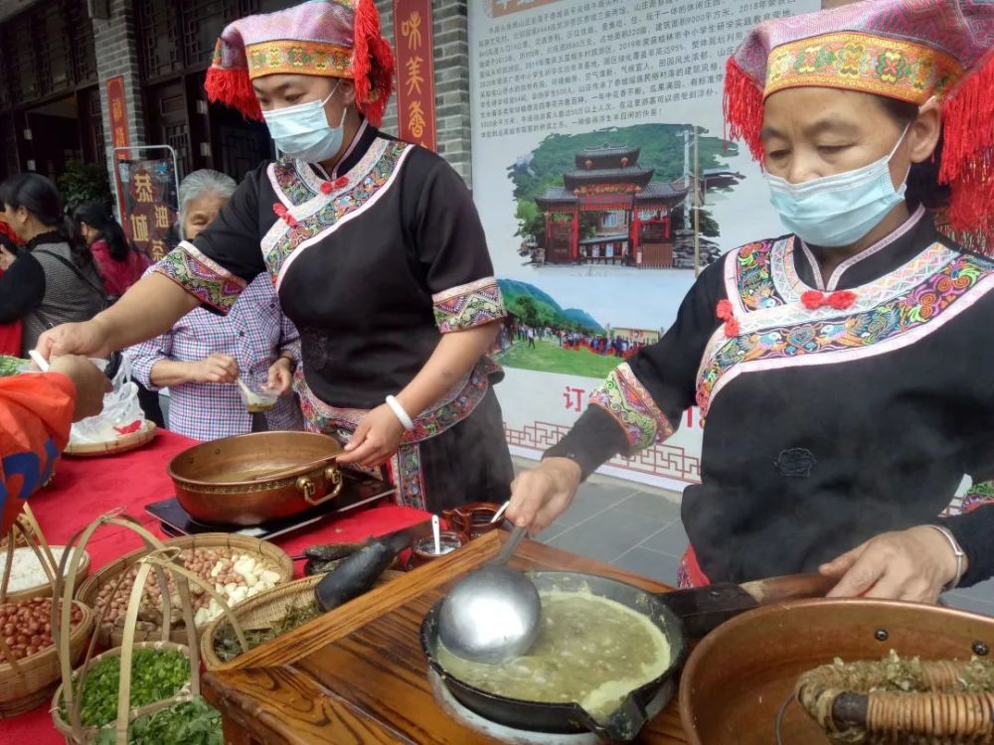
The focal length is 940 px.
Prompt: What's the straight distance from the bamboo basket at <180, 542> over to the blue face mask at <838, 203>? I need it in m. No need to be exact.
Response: Approximately 1.0 metres

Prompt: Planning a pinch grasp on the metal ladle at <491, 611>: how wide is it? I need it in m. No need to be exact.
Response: Approximately 0.1 metres

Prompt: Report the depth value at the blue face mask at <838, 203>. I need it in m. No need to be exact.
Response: Approximately 1.1 metres

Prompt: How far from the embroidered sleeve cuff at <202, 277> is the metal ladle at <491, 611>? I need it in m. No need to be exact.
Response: Approximately 1.1 metres

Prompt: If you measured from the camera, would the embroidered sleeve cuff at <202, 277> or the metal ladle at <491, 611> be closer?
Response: The metal ladle

